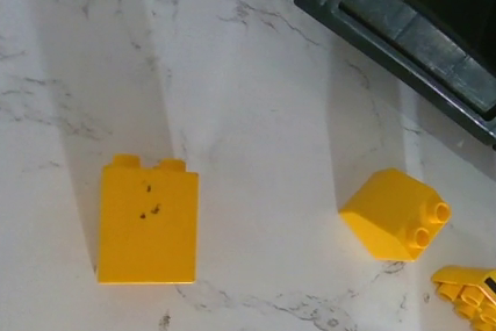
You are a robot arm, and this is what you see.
Fingers open to 1 cm. Is the square yellow brick at x=148, y=203 too wide for them?
A. Yes
B. No
A. Yes
State which way the square yellow brick at x=148, y=203 must move sideways for it to be horizontally centred in the photo.
A. left
B. right
B. right
